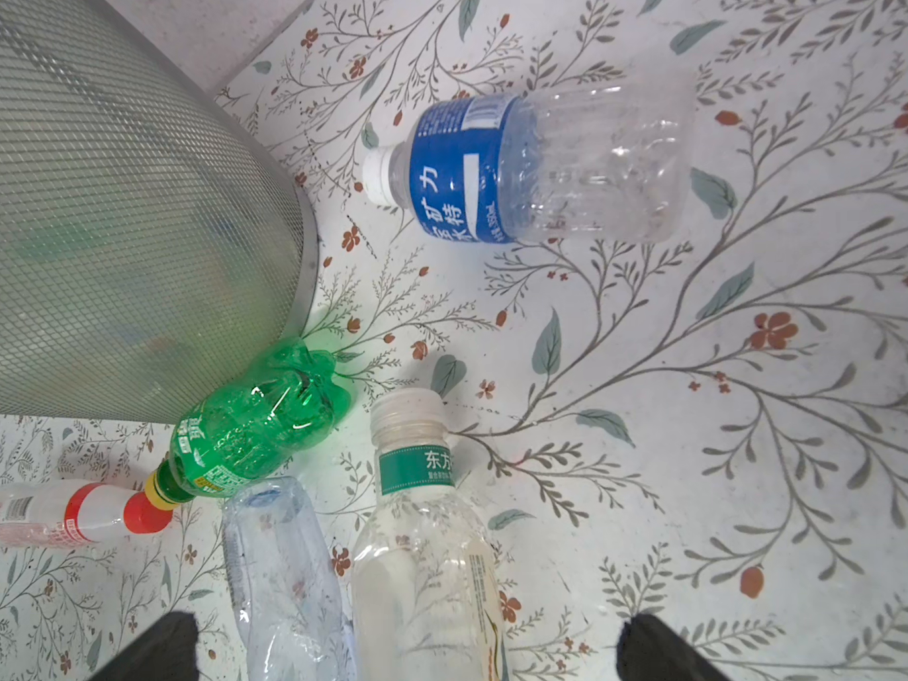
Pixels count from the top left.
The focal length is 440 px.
Prompt: Using a heat-style depth colormap where near is light and far is dark, would the white-capped bottle at (537, 167) or the red cap at (145, 517) be the lighter patch? Answer the white-capped bottle at (537, 167) or the red cap at (145, 517). Format: JSON
Response: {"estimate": "the white-capped bottle"}

Prompt: Drawing a vertical divider line midway between the green bottle at (277, 409) and the white-capped bottle at (537, 167), which side of it is the white-capped bottle at (537, 167) on, right or left? Format: JSON
Response: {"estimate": "right"}

Prompt: Suppose the white-capped bottle at (537, 167) is pushed on its left side, camera view. Does it slide toward the green bottle at (277, 409)? Format: JSON
Response: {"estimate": "no"}

